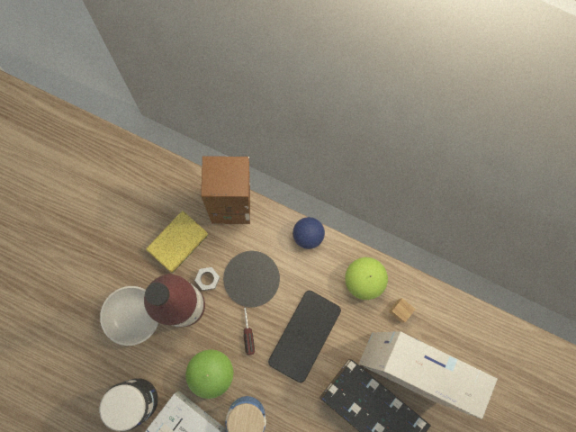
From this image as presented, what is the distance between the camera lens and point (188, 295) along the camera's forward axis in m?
0.854

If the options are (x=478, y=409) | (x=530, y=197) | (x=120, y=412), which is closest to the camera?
(x=478, y=409)

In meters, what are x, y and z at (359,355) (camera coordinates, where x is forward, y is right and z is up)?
(1.048, 0.131, -0.256)

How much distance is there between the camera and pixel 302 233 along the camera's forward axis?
3.385 ft

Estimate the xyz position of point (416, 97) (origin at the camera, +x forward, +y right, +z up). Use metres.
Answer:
(1.072, 0.240, 0.221)

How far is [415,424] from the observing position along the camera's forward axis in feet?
3.254

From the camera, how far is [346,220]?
2018mm

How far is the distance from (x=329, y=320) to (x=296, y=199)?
39.66 inches

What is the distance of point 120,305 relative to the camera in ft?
3.407

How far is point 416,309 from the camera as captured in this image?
107.1 centimetres

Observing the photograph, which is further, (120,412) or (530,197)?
(530,197)

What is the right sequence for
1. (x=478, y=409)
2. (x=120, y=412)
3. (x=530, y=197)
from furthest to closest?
(x=530, y=197) > (x=120, y=412) > (x=478, y=409)

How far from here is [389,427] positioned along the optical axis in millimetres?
988

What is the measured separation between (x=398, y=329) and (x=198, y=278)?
0.380 m

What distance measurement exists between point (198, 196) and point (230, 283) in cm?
17.6

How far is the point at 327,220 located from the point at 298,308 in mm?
983

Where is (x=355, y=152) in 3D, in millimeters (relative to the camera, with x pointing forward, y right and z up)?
(1464, 171, 162)

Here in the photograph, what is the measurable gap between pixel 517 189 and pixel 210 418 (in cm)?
78.8

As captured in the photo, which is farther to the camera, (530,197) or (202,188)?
(530,197)

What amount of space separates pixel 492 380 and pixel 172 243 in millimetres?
583

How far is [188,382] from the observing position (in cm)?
96.9

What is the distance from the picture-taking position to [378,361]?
89.8 centimetres
